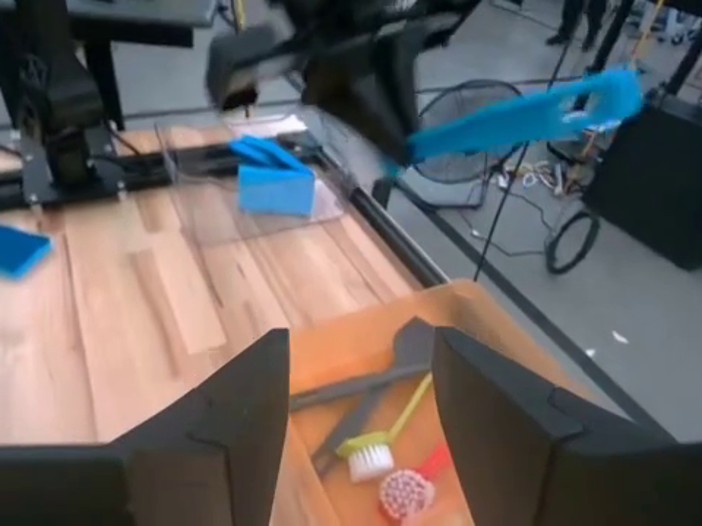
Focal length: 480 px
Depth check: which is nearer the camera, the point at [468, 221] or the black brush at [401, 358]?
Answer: The black brush at [401, 358]
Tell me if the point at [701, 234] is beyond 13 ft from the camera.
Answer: No
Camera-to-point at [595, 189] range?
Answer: 7.8 ft
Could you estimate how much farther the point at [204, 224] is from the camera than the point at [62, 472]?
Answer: 1.9 ft
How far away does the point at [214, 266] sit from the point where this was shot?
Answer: 1.9 ft
